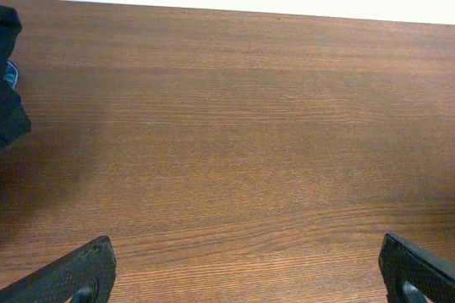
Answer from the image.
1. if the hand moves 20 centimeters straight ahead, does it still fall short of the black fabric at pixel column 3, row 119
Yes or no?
no
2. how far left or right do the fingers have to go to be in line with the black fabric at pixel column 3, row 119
Best guess: 23.1 centimeters left.
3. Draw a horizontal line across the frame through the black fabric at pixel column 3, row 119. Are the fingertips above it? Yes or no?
No.
